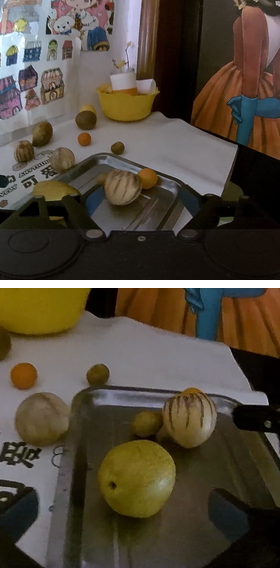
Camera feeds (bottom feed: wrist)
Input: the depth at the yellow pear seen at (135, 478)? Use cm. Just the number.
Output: 18.5
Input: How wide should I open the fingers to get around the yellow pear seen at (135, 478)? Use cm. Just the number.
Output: 5.2
